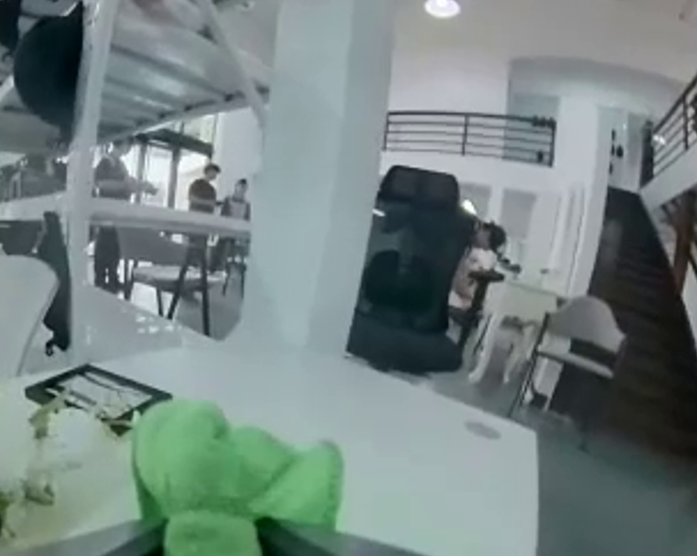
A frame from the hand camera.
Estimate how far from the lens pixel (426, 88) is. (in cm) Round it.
The z-distance from the camera to pixel (426, 88) is 603 cm.
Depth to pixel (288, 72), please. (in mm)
From the lens, pixel (288, 72) is about 810 mm away.
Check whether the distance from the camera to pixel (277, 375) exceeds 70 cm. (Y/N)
N
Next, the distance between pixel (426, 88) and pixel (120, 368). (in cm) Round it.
A straight line from pixel (426, 88) to pixel (120, 368) would be 679 cm long.
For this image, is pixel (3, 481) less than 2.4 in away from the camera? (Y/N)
N
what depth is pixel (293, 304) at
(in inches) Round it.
Pixel (293, 304) appears at a camera distance of 32 in.
